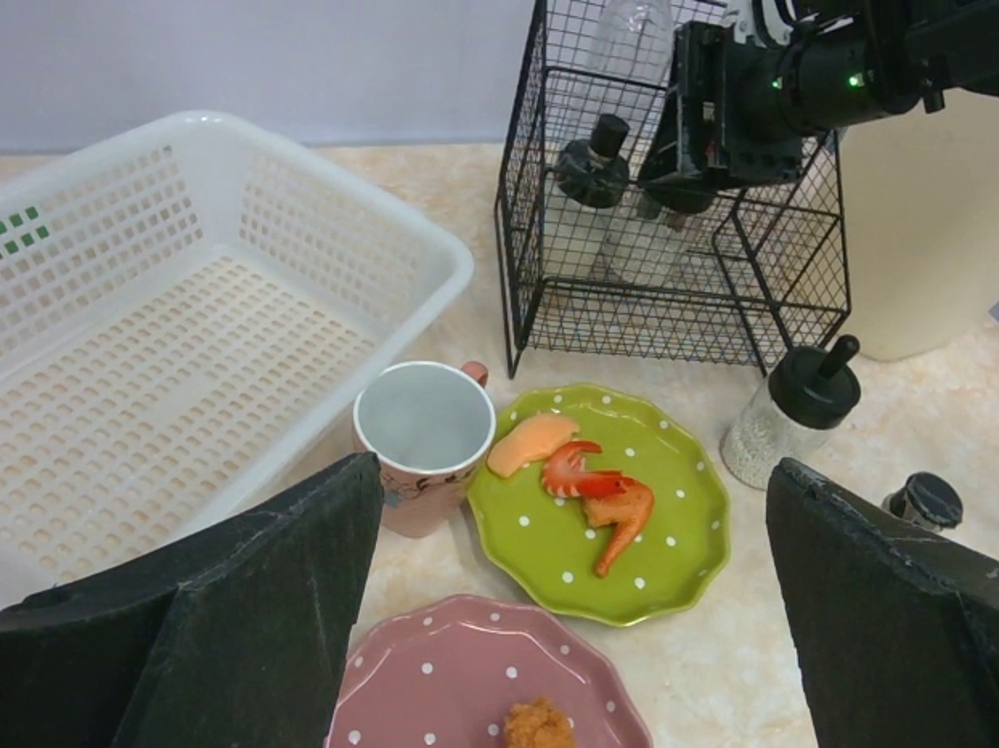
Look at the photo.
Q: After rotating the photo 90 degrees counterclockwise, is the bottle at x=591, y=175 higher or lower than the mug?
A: Higher.
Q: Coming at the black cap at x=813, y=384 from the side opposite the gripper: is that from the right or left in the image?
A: Right.
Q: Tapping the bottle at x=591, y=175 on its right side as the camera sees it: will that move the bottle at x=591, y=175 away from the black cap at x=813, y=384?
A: Yes.
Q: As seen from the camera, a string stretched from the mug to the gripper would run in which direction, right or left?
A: Right.
